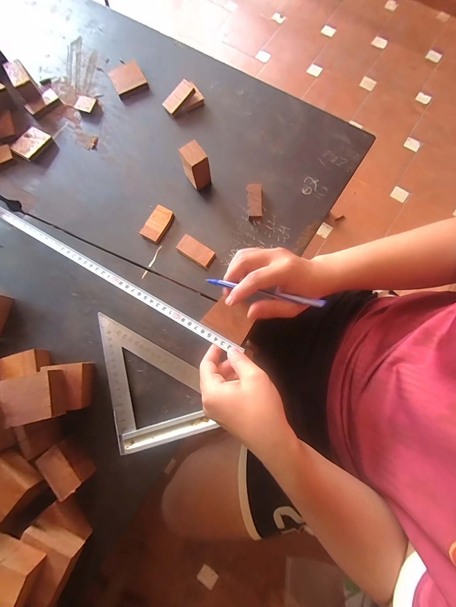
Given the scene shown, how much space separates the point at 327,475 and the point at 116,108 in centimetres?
62.8

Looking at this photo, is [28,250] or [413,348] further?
[28,250]

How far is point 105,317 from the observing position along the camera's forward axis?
37.5 centimetres

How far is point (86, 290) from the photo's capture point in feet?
1.27

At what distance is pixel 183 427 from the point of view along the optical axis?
13.05 inches

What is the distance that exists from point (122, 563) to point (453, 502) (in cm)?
123.3

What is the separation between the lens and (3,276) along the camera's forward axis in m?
0.40

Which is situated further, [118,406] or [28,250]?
[28,250]

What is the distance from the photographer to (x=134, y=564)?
983 millimetres

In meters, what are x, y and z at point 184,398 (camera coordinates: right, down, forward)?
(-0.058, 0.128, 0.351)

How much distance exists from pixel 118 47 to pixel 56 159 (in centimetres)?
25.0

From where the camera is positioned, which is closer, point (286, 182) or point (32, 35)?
point (286, 182)

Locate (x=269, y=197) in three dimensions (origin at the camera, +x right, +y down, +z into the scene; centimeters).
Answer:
(6.5, -16.7, 41.0)

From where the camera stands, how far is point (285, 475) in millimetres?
255

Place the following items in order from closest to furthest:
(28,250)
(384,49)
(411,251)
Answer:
(411,251) → (28,250) → (384,49)

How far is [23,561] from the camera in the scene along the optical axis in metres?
0.26

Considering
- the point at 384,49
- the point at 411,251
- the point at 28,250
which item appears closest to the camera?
the point at 411,251

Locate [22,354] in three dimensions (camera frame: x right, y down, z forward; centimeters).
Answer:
(-27.0, 6.7, 34.2)

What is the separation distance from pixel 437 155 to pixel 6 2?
1.78 m

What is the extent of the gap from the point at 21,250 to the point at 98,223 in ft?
0.41

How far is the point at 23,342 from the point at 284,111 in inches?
21.32

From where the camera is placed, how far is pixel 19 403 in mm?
304

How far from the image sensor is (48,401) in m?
0.30
